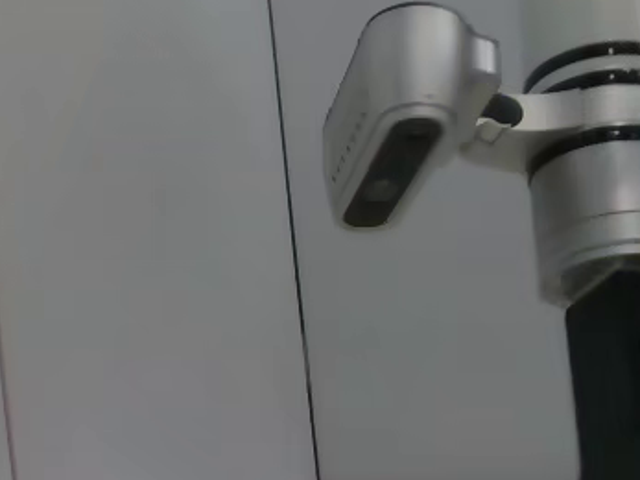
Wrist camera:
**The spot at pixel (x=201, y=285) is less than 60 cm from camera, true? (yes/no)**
no

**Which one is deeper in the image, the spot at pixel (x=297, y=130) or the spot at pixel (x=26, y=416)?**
Farther: the spot at pixel (x=297, y=130)

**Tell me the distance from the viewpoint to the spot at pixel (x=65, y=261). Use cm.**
About 67.1 cm from the camera.

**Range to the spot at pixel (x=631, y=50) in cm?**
Its depth is about 47.7 cm.

